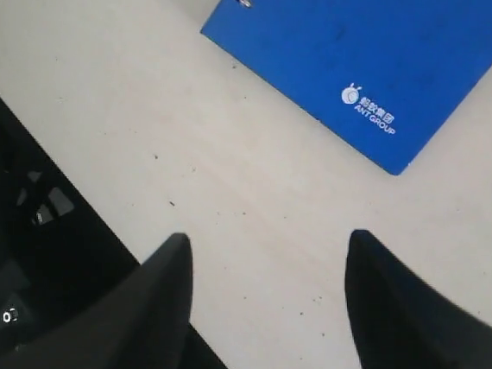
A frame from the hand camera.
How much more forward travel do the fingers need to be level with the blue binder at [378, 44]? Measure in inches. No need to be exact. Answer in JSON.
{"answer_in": 6}

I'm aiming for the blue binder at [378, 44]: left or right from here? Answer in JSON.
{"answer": "right"}

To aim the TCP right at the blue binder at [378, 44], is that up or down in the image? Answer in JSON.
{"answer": "up"}

